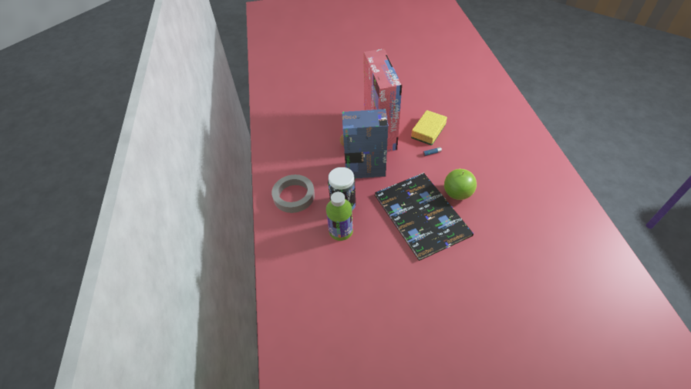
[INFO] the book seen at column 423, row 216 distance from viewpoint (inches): 39.4
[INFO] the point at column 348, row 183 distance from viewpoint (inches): 37.3
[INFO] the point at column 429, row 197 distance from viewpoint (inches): 40.8
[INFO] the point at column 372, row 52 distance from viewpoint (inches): 42.6
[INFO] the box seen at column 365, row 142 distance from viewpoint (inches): 39.3
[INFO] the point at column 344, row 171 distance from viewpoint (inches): 38.2
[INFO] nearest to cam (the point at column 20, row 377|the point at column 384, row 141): point at column 384, row 141
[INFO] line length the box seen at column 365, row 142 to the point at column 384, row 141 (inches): 1.8
